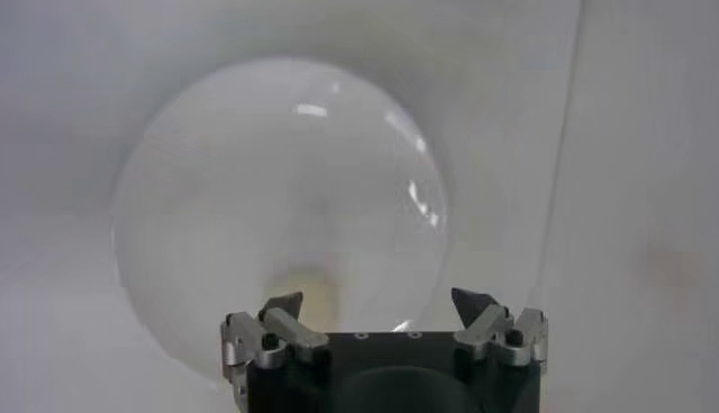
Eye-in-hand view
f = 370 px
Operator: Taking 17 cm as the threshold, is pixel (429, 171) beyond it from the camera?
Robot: Yes.
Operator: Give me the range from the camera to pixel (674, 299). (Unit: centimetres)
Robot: About 35.3 cm from the camera.
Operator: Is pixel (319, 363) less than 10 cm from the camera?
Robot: No.
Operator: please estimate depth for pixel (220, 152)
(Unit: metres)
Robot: The depth is 0.334 m.
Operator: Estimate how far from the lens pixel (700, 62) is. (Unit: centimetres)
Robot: Depth: 35.5 cm.
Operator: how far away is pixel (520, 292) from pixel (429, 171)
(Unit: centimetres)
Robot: Around 21.9 cm, point to point.
